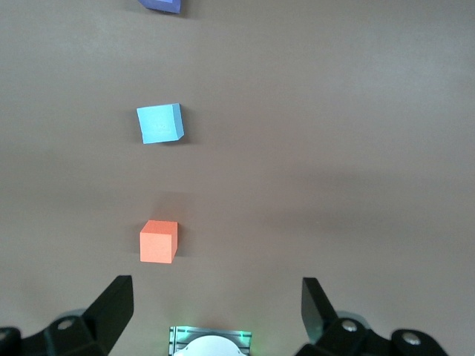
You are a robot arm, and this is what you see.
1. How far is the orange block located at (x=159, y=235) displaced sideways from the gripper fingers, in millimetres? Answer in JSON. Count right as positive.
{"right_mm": -137}
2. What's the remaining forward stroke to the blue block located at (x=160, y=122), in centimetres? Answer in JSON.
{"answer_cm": 33.1}
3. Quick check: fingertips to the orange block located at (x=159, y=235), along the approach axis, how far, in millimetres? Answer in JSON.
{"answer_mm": 372}
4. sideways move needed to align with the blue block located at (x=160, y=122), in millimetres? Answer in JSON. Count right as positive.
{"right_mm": -117}
